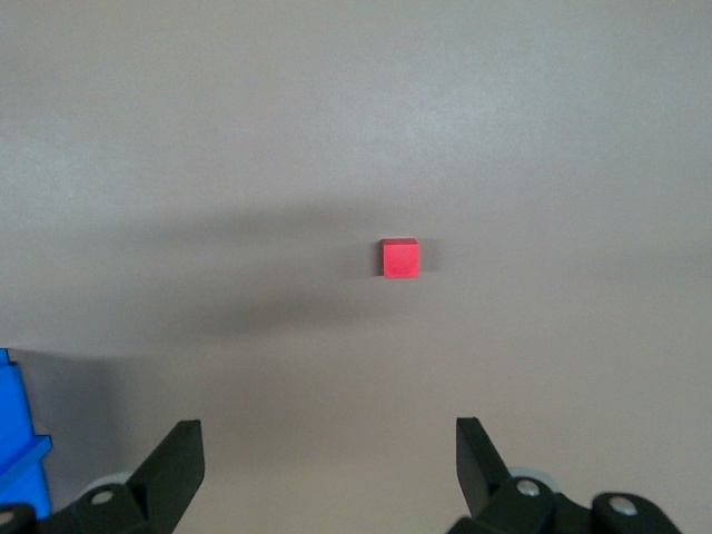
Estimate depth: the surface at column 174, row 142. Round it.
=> 44 centimetres
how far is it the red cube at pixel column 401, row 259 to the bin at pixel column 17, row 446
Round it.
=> 49 centimetres
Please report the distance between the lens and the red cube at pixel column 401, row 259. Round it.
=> 43 centimetres
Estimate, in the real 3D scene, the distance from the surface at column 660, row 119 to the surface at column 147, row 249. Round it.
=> 55 centimetres
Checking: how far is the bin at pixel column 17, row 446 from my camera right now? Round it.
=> 50 centimetres
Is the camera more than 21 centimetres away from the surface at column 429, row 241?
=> Yep
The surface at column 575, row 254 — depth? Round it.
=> 46 centimetres
